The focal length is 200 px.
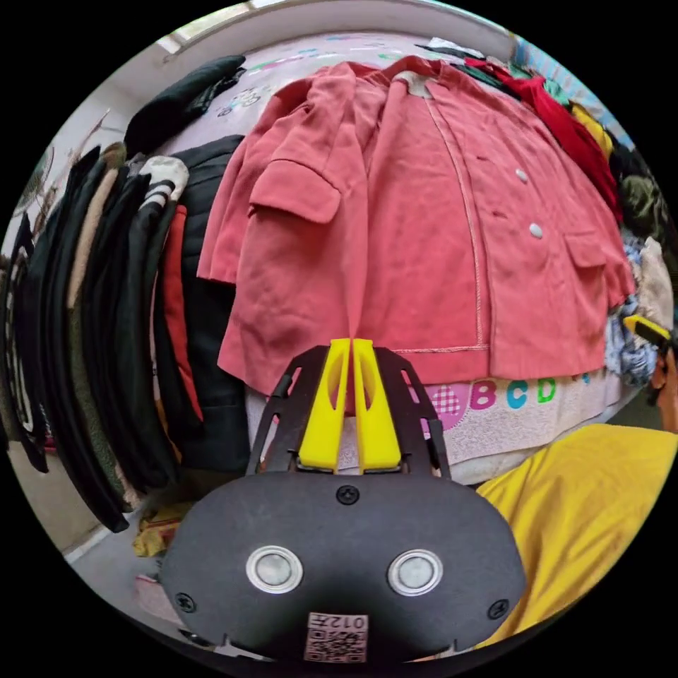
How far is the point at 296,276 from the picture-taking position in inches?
7.52

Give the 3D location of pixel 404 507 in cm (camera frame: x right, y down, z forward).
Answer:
(1.8, 4.5, 4.2)

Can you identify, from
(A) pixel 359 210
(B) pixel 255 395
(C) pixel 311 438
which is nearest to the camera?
(C) pixel 311 438

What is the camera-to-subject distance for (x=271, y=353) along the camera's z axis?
0.207 m

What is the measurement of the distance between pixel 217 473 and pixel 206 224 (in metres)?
0.363

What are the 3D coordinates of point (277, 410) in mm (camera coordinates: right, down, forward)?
(-27, 28, 78)

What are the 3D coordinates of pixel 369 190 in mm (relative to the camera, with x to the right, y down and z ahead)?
(34, -180, 189)

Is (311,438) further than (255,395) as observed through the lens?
No

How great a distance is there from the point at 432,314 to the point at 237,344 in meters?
0.231

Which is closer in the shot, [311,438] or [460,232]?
[311,438]

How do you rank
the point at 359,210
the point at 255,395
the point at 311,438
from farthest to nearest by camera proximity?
1. the point at 255,395
2. the point at 359,210
3. the point at 311,438

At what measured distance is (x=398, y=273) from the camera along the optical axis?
0.211m

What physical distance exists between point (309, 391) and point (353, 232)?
0.167 m

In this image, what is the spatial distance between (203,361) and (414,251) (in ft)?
1.007

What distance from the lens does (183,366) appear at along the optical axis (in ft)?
0.702

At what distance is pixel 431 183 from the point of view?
19.5 centimetres

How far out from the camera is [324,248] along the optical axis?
189mm

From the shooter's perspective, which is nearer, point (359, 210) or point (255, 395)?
point (359, 210)

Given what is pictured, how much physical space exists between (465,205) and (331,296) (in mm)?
222

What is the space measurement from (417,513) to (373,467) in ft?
0.075

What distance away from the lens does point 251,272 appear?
0.188 meters

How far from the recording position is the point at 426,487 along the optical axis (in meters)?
0.046

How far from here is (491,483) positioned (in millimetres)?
213
